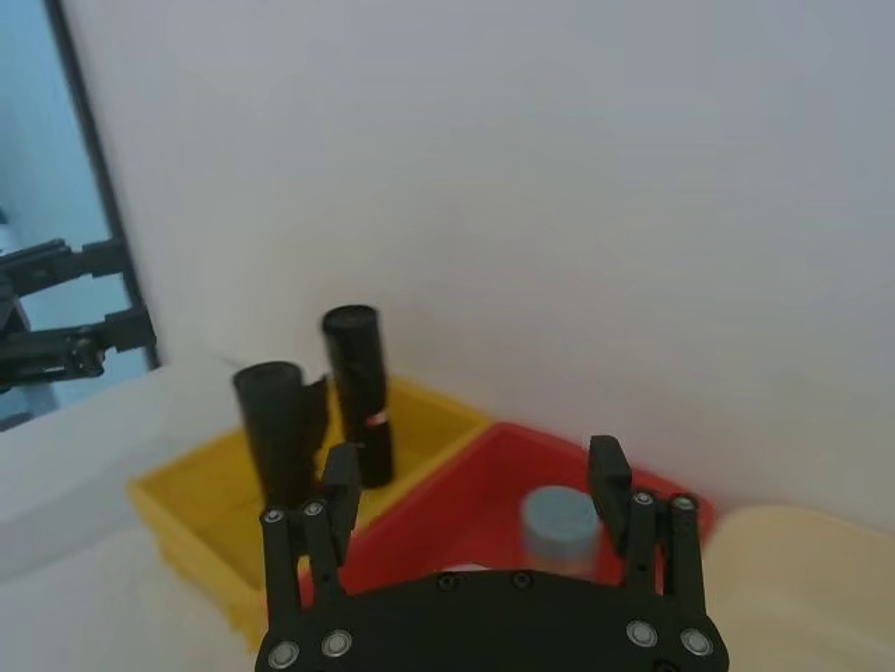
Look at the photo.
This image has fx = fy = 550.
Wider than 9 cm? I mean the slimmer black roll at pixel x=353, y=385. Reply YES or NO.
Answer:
NO
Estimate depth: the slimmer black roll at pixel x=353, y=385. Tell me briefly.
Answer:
Around 44.4 cm.
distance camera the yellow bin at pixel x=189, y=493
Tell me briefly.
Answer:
44.1 cm or so.
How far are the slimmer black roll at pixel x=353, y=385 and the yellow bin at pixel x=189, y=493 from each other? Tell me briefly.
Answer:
It comes to 15.9 cm.
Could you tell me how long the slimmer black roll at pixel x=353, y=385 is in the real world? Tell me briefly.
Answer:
16.4 cm.
